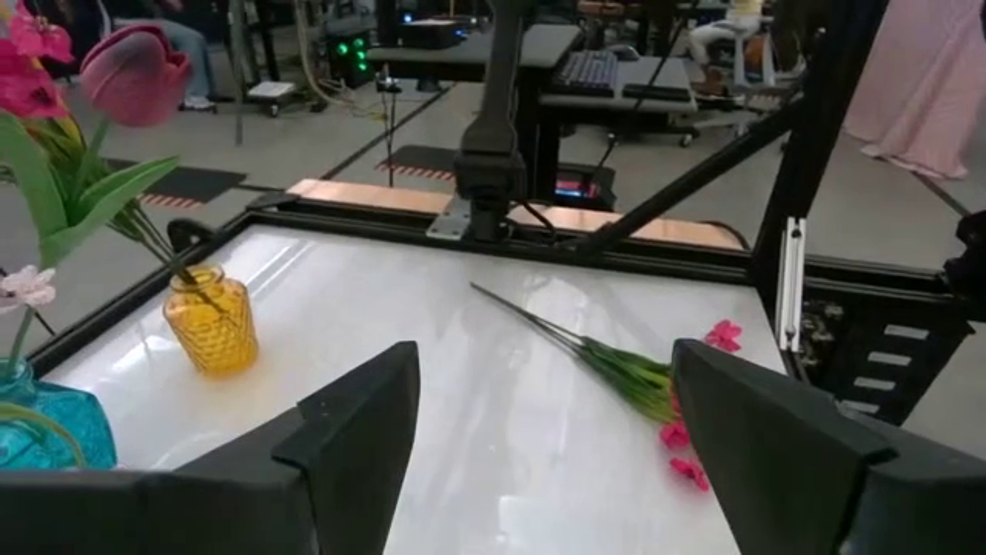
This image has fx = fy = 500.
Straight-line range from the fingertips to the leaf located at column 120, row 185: 26.4 cm.
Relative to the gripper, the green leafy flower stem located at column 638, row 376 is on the right.
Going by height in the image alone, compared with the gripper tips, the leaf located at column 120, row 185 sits higher.
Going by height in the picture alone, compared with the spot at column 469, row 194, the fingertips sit lower.
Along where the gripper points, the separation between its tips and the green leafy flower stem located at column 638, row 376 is 32.0 cm.
